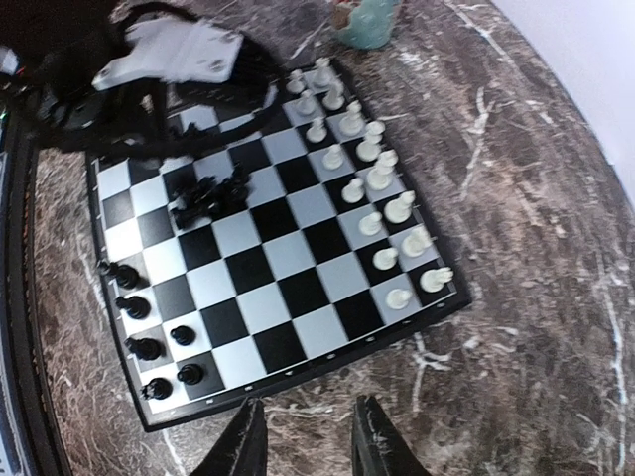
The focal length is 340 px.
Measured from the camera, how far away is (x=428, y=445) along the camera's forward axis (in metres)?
0.231

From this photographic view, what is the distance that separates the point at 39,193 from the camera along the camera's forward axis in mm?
290

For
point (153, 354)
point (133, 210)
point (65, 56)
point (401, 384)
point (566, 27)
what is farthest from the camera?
point (566, 27)

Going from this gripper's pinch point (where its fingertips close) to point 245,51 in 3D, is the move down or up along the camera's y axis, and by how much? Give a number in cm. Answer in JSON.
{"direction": "up", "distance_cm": 15.5}

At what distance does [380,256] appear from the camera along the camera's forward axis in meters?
0.256

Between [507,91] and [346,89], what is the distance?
22.0 centimetres

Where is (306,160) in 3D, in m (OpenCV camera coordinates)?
(-0.002, -0.068, 0.288)

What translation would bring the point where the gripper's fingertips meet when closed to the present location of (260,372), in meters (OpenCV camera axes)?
(-0.035, 0.045, 0.140)

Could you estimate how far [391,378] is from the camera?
0.818ft

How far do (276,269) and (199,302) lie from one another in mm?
64

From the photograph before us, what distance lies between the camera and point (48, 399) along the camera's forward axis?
0.226 meters

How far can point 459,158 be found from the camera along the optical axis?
0.316 meters

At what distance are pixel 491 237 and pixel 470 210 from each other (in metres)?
0.033

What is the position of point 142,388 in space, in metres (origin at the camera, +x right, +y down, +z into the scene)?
(-0.116, 0.105, 0.204)

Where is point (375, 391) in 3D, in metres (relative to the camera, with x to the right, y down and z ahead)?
(0.053, 0.120, 0.246)

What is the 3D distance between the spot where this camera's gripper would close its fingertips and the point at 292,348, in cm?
14.9

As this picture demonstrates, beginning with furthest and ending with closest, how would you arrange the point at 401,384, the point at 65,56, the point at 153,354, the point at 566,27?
the point at 566,27 → the point at 401,384 → the point at 153,354 → the point at 65,56

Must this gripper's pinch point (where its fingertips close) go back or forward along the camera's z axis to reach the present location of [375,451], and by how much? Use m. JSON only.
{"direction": "back", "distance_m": 0.026}

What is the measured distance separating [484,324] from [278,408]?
0.614 ft

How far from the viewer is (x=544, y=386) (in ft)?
0.805

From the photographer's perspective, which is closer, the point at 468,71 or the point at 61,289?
the point at 61,289

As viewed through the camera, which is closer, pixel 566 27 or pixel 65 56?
pixel 65 56

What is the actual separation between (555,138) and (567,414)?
1.041 feet

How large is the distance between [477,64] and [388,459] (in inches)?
17.95

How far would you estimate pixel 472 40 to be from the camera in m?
0.382

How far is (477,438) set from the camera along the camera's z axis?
0.232 meters
